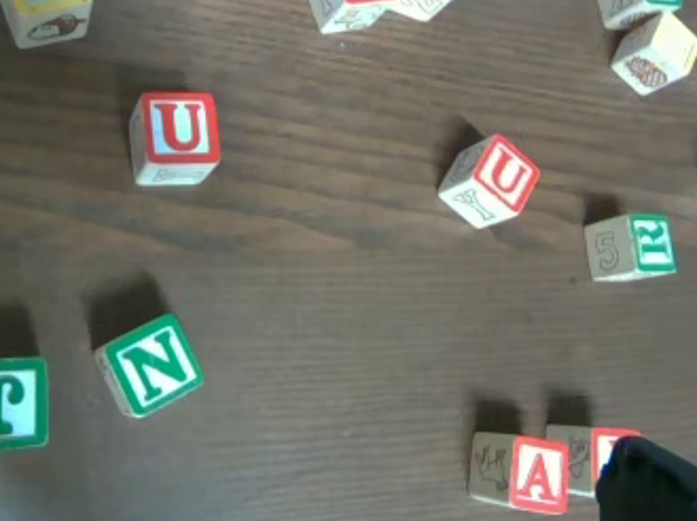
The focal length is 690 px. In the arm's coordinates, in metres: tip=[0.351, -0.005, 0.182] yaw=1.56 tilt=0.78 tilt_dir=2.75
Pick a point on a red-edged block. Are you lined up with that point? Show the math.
Red-edged block: at (541, 456)
Where the gripper would land if lowered vertically: (89, 438)
Error right in the picture ≈ 0.190 m
Error up in the picture ≈ -0.008 m
Picture right, in the arm's axes = (cos(yaw), sin(yaw)) = (cos(1.56), sin(1.56)) = (0.011, 1.000)
Picture up, in the arm's axes = (-sin(yaw), cos(yaw)) = (-1.000, 0.011)
Move = error right × picture right + error up × picture up = 0.190 × (0.011, 1.000) + (-0.008) × (-1.000, 0.011) = (0.010, 0.190) m
Goal = tip + move = (0.351, -0.005) + (0.010, 0.190) = (0.361, 0.185) m
Distance to move = √(0.010² + 0.190²) = 0.190 m
Lined up (within 0.02 m)? 0.190 ≥ 0.02, so no
